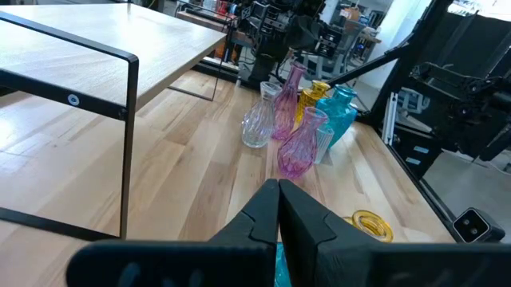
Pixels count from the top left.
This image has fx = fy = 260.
Are my finger tips less than 60cm off from the teal vase at <341, 112>? yes
By how much should the gripper move forward to bring its tips level with the pink vase at <297, 151>? 27.5cm
For alignment with the pink vase at <297, 151>, what lateral step should the arm take? 5.1cm right
